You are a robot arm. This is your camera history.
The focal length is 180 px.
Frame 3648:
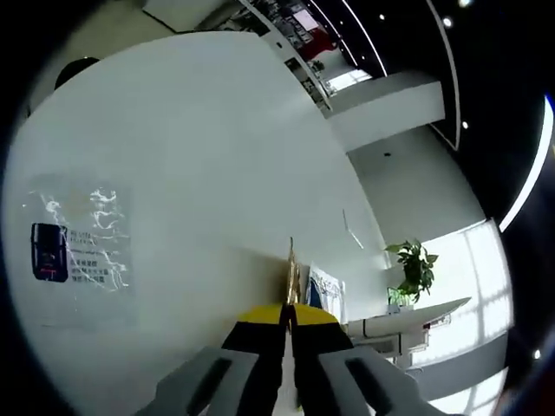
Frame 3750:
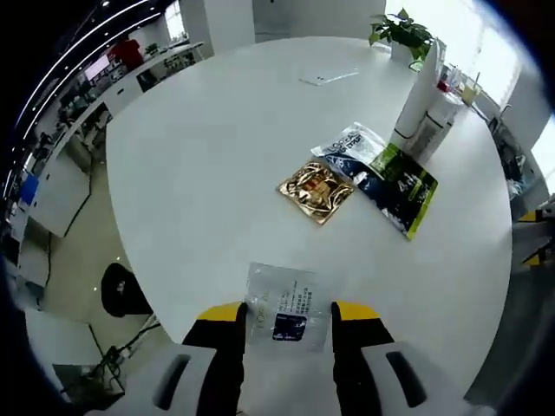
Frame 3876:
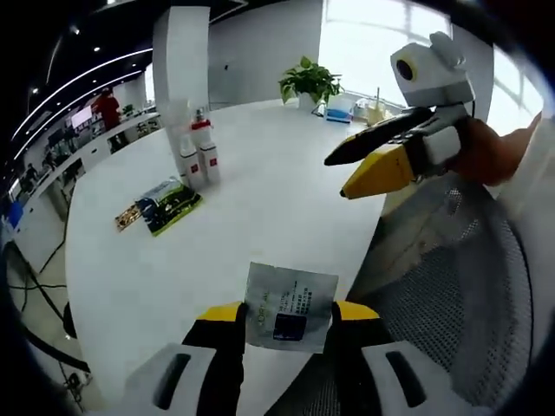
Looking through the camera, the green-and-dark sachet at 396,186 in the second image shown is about 187 millimeters away.
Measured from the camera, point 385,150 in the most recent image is 88 millimeters away.
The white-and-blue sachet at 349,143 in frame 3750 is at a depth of 216 millimeters.
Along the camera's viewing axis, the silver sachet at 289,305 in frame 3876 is 106 millimeters out.
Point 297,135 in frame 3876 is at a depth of 578 millimeters.
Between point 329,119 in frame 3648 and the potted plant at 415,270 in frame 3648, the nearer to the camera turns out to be the potted plant at 415,270 in frame 3648.
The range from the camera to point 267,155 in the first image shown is 172 millimeters.
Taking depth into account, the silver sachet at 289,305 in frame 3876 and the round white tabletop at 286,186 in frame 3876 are 261 millimeters apart.
